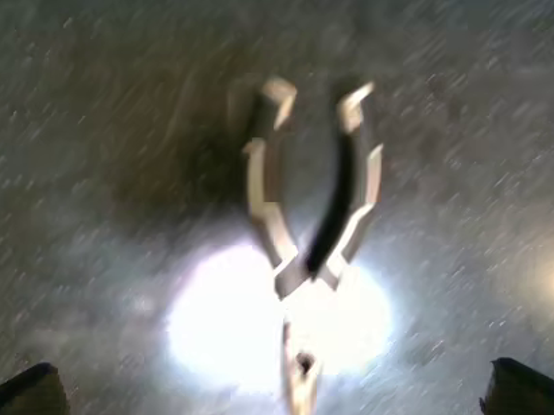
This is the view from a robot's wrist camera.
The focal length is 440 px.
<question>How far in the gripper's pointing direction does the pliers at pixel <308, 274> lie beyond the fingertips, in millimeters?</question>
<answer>99 mm</answer>
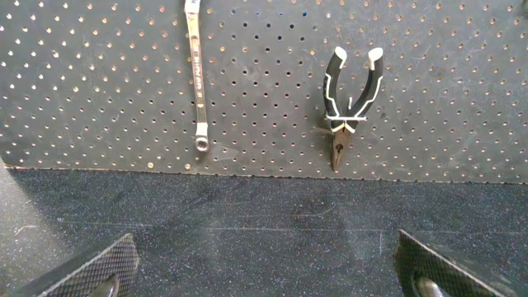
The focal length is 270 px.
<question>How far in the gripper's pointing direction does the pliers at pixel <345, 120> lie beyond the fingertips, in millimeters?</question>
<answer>223 mm</answer>
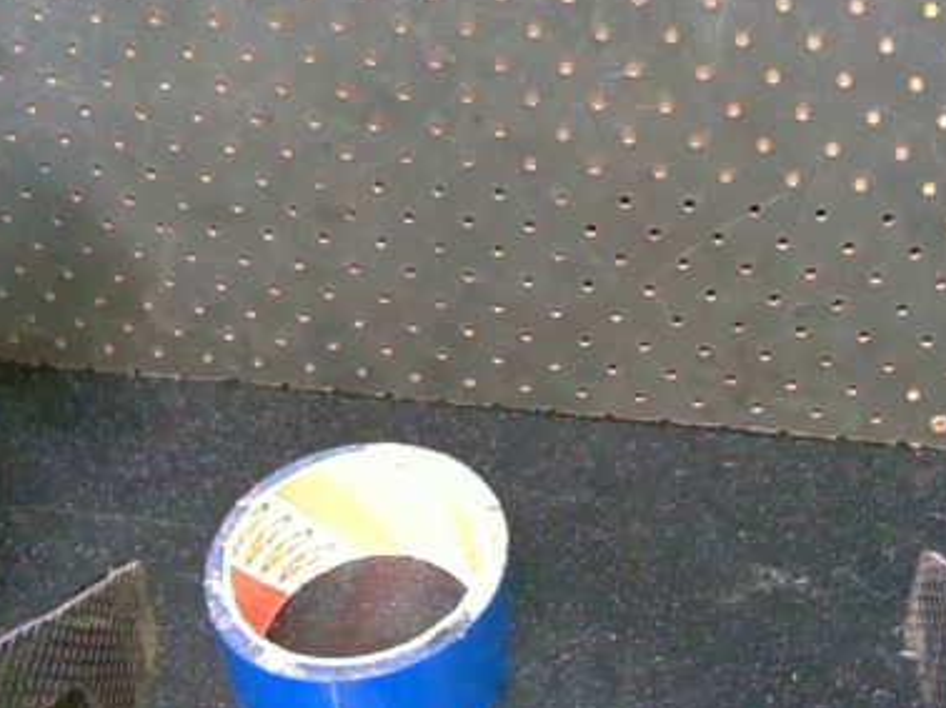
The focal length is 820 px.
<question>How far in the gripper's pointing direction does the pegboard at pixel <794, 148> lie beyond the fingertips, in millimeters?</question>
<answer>236 mm</answer>
